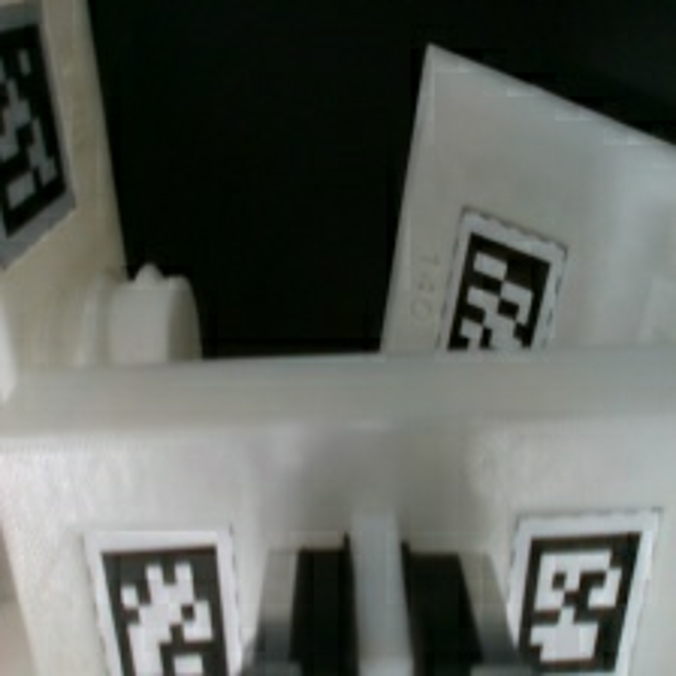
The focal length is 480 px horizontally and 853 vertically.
> does the camera sit more than 0.06 meters from pixel (x=131, y=230)
Return a boolean.
true
> is pixel (x=469, y=185) closer than 0.05 meters to the camera
Return a boolean.
false
> Quick one: depth of pixel (x=348, y=158)? Round it.
0.12 meters
> Which is further off, pixel (x=475, y=499) or pixel (x=571, y=330)?
pixel (x=571, y=330)
> i need the depth for pixel (x=605, y=420)
Round it.
0.07 meters
